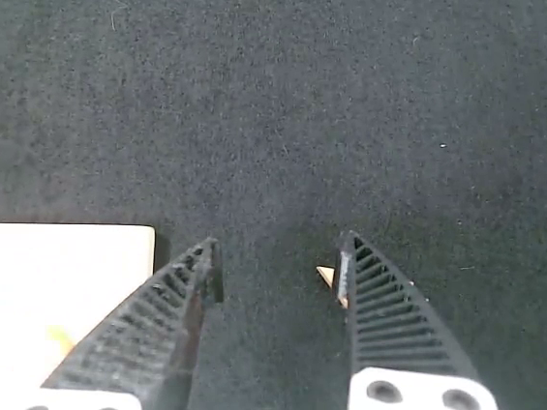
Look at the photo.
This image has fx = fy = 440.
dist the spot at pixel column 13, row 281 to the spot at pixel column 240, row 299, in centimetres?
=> 8.4 cm.
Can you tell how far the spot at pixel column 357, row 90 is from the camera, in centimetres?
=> 18.3 cm.
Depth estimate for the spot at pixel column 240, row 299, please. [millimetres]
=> 166 mm.
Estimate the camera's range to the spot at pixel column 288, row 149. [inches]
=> 7.0 in.
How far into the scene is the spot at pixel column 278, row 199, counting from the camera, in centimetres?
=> 17.3 cm.
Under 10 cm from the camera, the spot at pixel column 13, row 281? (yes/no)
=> No.
